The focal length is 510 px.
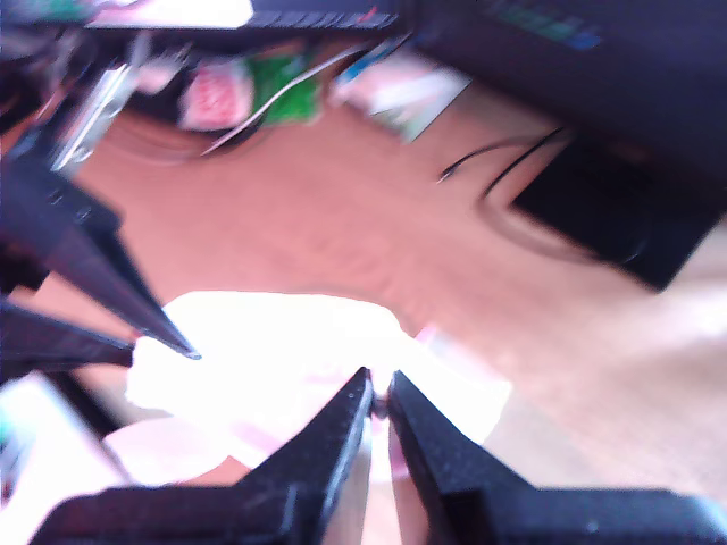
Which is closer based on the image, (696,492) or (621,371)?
(696,492)

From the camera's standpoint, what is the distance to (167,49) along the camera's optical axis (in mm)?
763

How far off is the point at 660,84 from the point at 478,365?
0.939 feet

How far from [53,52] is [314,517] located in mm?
929

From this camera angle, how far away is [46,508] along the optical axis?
0.479m

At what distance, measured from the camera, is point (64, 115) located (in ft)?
0.618

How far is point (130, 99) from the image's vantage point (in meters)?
0.754

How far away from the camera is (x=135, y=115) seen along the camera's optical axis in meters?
0.751

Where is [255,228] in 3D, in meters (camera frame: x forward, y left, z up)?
(0.626, 0.142, 0.057)

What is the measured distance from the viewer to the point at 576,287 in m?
0.534

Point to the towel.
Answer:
(273, 351)

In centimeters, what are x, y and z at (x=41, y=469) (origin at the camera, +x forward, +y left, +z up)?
(49.9, 31.9, -18.8)

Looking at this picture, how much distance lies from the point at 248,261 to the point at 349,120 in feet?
0.819

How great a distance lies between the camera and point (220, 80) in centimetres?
73.8

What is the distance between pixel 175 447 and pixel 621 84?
1.709 ft

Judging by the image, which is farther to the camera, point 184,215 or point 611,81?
point 184,215

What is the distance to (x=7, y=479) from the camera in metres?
0.493

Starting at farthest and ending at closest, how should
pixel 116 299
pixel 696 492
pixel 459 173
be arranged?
pixel 459 173, pixel 696 492, pixel 116 299
